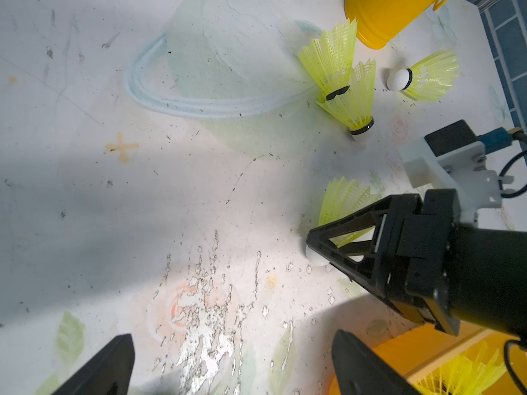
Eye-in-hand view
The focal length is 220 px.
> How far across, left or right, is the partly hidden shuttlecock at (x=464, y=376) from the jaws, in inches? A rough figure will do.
Estimate: 10 in to the right.
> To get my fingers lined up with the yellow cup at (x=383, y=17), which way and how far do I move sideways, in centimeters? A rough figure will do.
20 cm to the right to line up with the yellow cup at (x=383, y=17).
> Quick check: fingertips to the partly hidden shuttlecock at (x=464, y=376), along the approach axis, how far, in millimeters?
74 mm ahead.
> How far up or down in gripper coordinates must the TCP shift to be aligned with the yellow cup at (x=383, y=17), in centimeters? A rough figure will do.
The up/down offset of the yellow cup at (x=383, y=17) from the tool axis, in gripper coordinates, is 17 cm up.
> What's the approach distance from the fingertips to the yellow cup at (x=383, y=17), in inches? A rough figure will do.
Roughly 12 in.
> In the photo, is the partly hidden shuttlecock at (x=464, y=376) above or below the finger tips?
The partly hidden shuttlecock at (x=464, y=376) appears below the finger tips in the photo.
